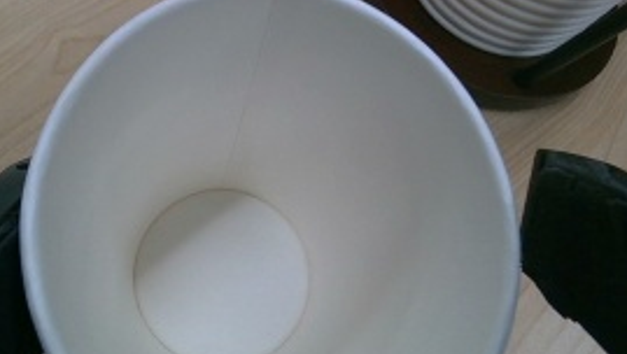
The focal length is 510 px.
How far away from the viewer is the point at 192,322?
0.137m

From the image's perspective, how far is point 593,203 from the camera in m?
0.082

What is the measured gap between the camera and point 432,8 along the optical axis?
191 mm

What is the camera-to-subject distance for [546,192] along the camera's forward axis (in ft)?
0.291

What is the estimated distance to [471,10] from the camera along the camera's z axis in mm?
181

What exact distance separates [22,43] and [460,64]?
155mm

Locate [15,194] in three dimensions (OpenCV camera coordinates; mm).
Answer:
(-45, 3, 72)

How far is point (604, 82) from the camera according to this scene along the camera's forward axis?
22.2 cm

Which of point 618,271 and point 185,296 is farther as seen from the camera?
point 185,296

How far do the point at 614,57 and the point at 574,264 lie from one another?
0.582ft

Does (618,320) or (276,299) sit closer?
(618,320)

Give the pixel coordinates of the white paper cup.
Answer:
(269, 224)

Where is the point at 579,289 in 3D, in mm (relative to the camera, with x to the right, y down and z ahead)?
(42, 18, 87)

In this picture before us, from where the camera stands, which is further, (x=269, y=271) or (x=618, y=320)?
(x=269, y=271)

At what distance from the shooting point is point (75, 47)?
0.167 meters

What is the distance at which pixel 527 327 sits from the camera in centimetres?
17.8

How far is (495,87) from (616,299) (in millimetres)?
123
